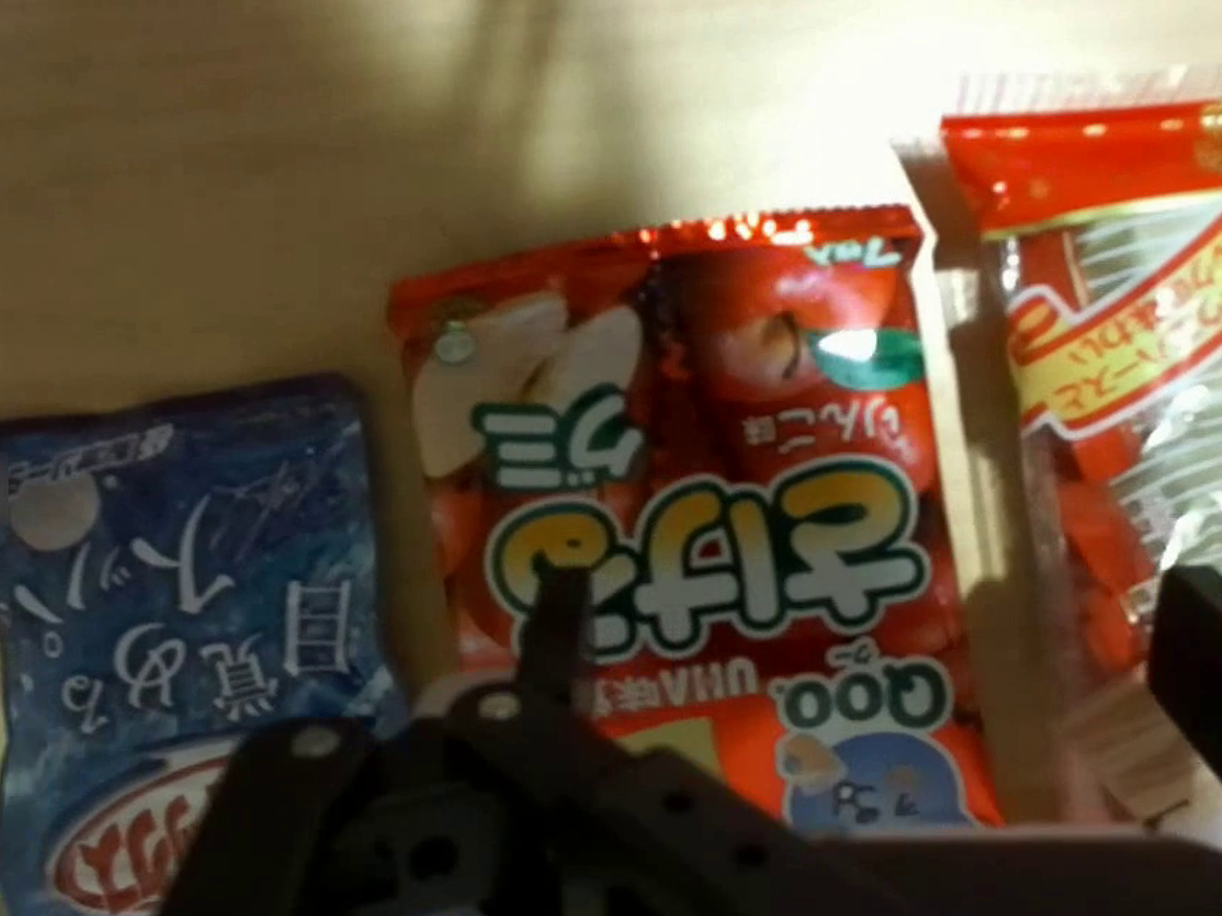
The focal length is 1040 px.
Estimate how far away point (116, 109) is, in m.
0.19
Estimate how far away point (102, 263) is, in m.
0.20
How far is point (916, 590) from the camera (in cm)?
19.1
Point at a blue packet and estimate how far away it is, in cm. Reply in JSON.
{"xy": [186, 587], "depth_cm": 19.1}
